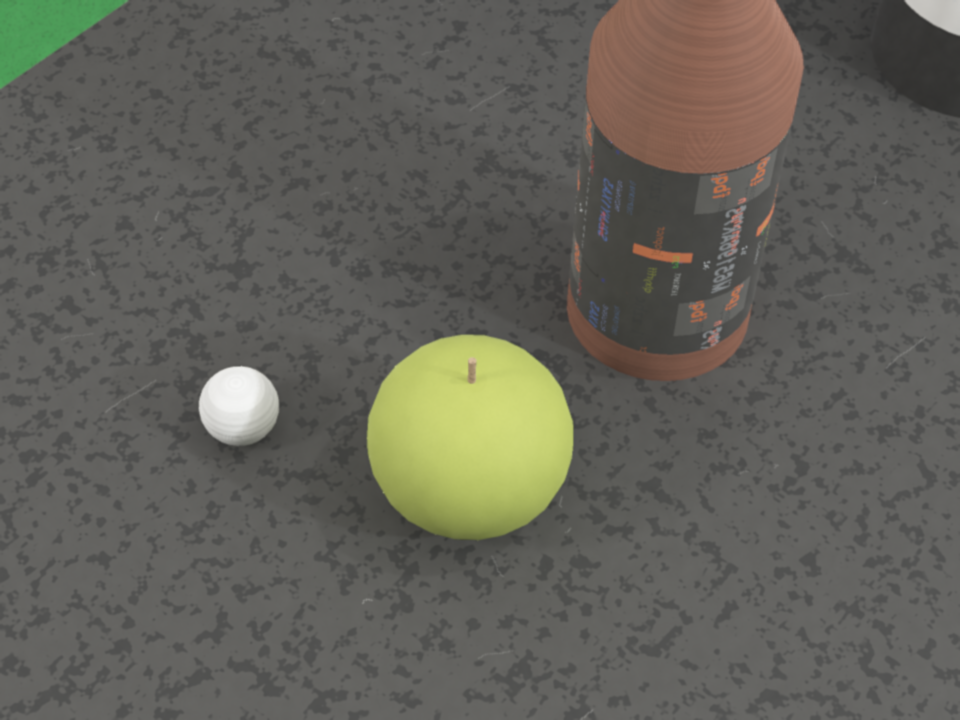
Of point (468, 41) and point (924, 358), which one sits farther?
point (468, 41)

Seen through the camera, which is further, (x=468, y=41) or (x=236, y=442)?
(x=468, y=41)

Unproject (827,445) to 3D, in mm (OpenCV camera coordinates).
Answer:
(117, 29, 618)

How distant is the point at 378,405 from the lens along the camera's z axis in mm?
570

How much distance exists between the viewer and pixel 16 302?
0.649 metres

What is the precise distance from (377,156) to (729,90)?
7.78 inches

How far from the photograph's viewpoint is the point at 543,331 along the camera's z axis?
25.42 inches

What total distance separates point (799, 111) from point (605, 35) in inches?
7.32

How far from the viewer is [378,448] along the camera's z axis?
565 mm

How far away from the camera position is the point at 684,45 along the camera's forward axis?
1.730 feet

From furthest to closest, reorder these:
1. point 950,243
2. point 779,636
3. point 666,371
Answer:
point 950,243
point 666,371
point 779,636

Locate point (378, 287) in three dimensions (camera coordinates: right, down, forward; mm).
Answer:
(-36, -26, 656)

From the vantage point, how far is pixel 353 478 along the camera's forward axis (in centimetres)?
60.7

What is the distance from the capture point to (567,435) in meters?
0.569

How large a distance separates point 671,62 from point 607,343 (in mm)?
127

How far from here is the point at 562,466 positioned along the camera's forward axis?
568 millimetres

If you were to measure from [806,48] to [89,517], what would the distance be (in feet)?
1.125

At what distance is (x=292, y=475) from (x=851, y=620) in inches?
7.36

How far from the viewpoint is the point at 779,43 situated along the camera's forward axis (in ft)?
1.768

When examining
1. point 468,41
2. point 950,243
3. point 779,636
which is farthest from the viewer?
point 468,41

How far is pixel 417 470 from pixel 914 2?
283 mm

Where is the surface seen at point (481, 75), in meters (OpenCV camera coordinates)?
(0.001, -0.112, 0.723)
